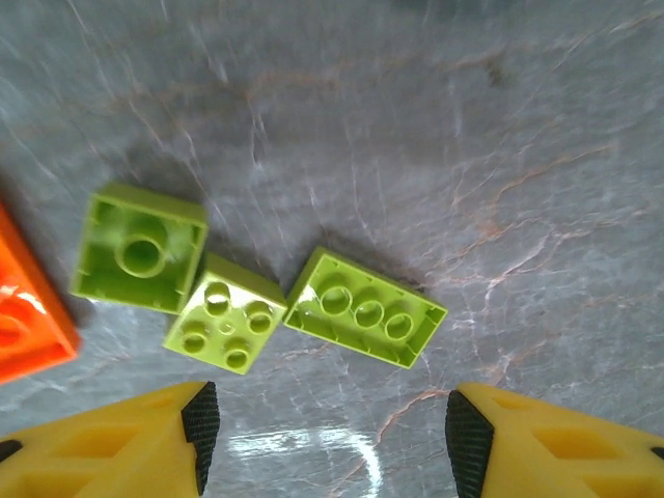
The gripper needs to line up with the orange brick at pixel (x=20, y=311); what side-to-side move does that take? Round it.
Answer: 10 centimeters left.
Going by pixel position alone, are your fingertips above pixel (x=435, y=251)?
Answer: No.
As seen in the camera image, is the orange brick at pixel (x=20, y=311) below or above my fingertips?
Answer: Above.
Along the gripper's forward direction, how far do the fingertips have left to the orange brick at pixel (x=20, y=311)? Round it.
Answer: 4 centimeters.
